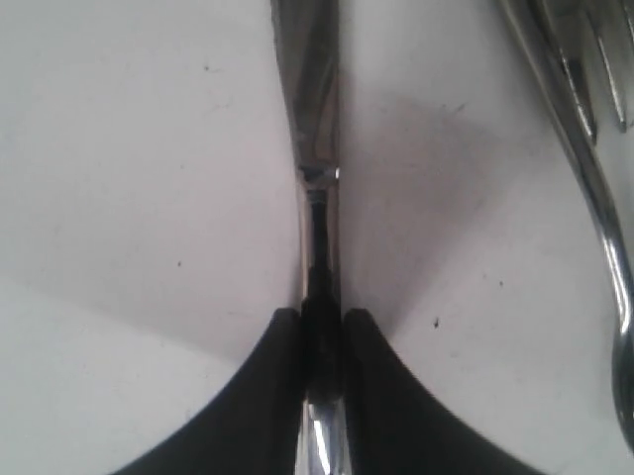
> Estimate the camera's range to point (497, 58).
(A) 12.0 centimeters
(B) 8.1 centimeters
(A)
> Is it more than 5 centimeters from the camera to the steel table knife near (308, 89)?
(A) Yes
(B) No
(A)
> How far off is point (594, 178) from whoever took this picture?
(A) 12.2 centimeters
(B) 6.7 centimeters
(A)
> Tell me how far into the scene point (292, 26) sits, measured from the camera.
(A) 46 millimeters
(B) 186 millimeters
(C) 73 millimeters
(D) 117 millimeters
(D)
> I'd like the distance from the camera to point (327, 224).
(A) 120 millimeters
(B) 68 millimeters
(A)
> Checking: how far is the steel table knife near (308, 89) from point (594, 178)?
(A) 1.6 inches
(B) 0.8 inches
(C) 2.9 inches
(C)
